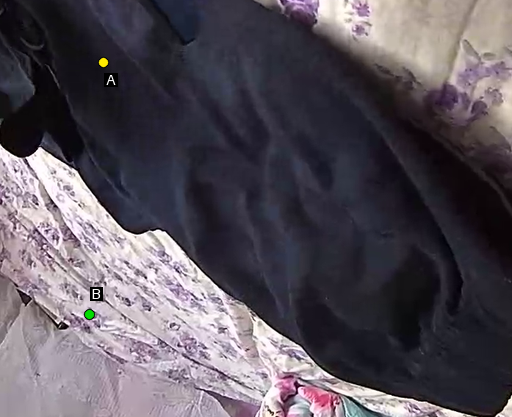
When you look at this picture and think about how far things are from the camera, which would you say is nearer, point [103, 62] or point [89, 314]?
Point [103, 62] is closer.

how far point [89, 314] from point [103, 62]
It's about 76.7 cm.

